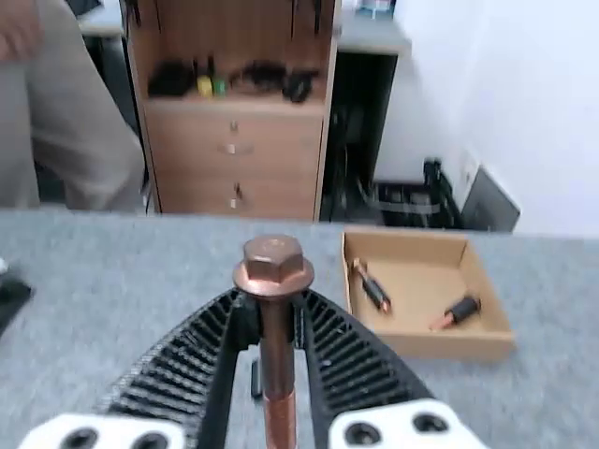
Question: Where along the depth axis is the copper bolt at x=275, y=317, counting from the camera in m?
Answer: 0.122 metres

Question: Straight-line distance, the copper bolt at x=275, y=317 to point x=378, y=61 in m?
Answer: 1.519 metres

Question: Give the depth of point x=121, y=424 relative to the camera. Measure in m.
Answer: 0.073 metres

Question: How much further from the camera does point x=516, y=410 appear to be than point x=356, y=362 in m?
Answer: 0.271 metres

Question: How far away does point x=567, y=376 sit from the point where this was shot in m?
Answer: 0.393 metres

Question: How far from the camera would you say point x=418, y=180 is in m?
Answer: 1.664 metres

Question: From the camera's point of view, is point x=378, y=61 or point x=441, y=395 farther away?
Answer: point x=378, y=61

